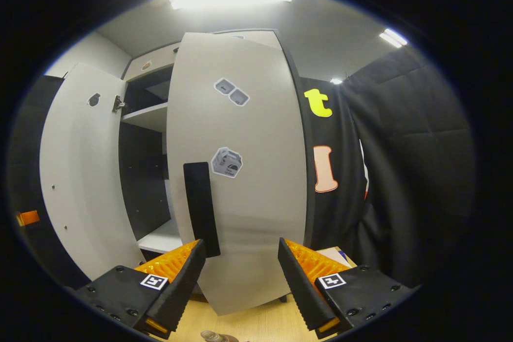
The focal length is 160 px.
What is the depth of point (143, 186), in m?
0.467
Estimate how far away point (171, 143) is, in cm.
25.8
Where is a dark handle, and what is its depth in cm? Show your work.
Position in the image: (201, 208)
Endpoints: (188, 211), (213, 208)
Apparent size = sqrt((213 - 188)^2 + (211 - 208)^2) = 25 px
True size: about 3.9 cm
Distance from the camera = focal length * true size / apparent size = 160 * 3.9 / 25 = 25.0 cm
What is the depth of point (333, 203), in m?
0.865
